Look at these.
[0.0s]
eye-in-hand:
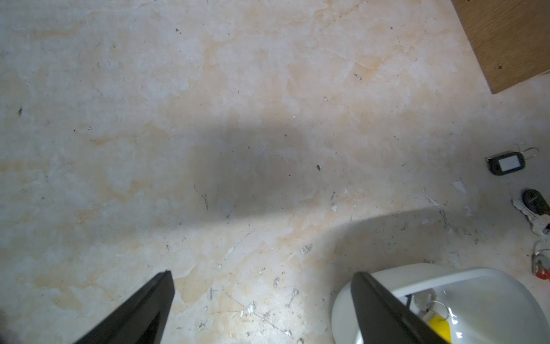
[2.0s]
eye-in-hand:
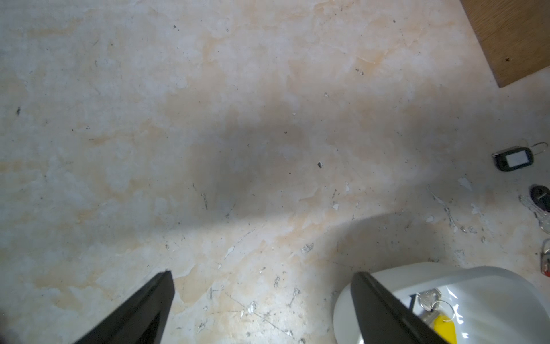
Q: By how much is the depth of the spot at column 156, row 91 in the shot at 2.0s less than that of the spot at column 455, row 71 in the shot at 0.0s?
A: 5 cm.
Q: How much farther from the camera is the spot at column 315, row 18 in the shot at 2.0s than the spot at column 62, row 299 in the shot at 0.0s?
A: 7 cm.
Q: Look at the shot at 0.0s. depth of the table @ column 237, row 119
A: 22 cm.
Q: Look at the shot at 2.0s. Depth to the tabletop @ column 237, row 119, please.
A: 22 cm.
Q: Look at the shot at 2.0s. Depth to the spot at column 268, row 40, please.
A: 23 cm.
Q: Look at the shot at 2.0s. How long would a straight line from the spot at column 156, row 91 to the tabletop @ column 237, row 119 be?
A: 9 cm.
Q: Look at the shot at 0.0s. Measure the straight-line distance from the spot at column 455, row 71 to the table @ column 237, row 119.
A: 30 cm.
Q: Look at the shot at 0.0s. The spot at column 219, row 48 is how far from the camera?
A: 23 cm.
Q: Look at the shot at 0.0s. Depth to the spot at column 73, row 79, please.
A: 21 cm.
